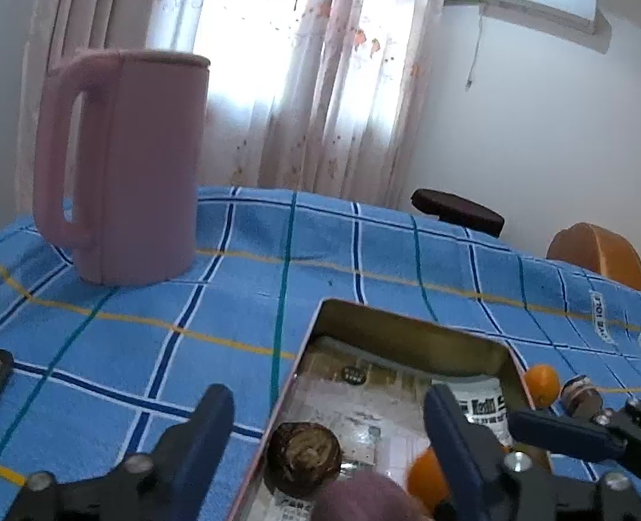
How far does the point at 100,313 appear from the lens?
0.827 feet

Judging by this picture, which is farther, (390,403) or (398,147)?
(398,147)

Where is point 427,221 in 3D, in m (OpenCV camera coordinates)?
(0.142, -0.053, 0.468)

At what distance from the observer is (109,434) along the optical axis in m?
0.156

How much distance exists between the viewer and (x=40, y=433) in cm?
13.9

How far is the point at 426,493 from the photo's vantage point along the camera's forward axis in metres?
0.145

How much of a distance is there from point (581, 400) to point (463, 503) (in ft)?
0.817

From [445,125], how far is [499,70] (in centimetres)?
60.1

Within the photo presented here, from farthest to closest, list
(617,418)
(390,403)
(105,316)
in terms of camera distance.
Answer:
(105,316), (390,403), (617,418)

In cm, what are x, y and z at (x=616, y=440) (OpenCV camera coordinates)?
(13.2, 7.5, 10.5)

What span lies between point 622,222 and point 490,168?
106.2cm

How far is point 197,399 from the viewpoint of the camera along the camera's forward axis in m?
0.197

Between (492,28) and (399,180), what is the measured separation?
1.402 m

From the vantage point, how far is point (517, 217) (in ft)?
7.552

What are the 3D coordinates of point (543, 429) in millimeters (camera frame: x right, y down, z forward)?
(104, 76, 132)

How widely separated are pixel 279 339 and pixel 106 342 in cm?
13.2

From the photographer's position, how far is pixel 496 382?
240mm

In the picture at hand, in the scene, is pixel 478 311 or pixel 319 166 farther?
pixel 319 166

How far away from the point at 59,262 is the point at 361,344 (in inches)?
12.08

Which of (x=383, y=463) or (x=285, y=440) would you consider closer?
(x=285, y=440)

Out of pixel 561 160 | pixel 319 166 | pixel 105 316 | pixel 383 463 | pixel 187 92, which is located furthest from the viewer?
pixel 561 160

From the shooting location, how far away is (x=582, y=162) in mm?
1965

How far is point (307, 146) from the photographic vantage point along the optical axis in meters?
1.441
